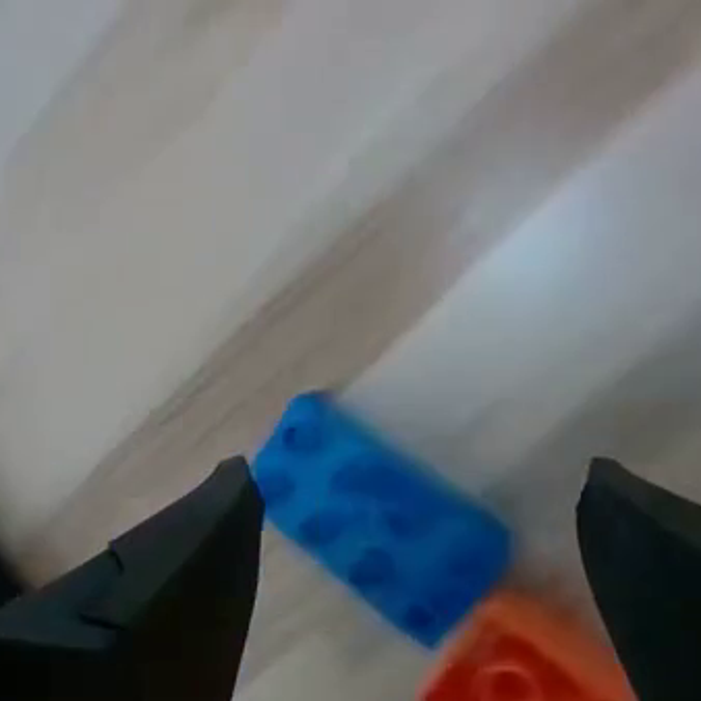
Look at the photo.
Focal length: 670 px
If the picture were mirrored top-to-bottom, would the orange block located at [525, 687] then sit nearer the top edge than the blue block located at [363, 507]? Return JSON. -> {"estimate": "yes"}
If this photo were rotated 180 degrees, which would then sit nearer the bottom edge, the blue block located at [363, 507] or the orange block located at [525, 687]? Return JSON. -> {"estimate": "the blue block"}
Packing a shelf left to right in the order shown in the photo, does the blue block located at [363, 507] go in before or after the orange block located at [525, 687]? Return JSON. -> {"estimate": "before"}
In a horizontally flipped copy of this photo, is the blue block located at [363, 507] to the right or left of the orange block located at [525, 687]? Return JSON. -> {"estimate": "right"}
